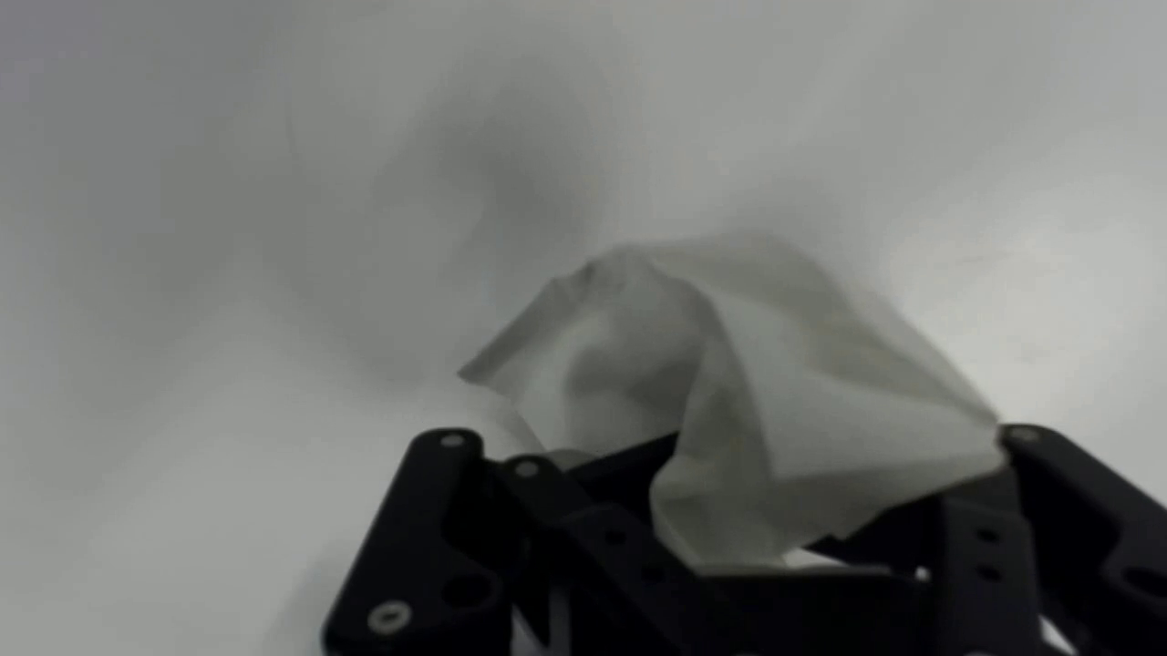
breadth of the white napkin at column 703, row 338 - 0.082 meters
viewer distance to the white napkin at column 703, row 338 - 0.145 meters
